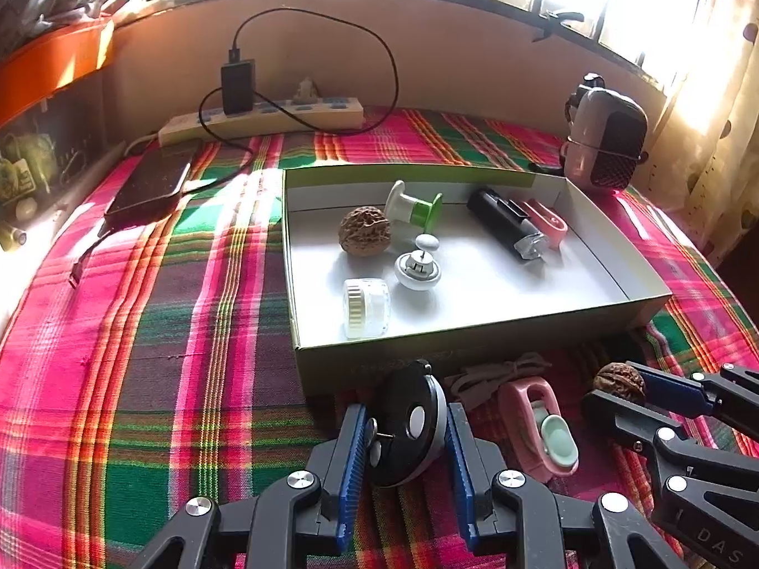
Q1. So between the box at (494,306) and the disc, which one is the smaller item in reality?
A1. the disc

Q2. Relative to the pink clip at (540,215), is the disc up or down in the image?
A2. down

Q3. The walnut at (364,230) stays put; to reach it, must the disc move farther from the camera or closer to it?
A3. farther

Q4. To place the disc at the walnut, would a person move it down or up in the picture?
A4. up

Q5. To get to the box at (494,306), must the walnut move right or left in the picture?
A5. right

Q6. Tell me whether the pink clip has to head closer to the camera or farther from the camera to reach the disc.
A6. closer

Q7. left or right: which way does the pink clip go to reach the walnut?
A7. left

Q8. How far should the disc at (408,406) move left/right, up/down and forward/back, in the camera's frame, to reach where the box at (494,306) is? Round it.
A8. 0.05 m right, 0.04 m up, 0.08 m forward

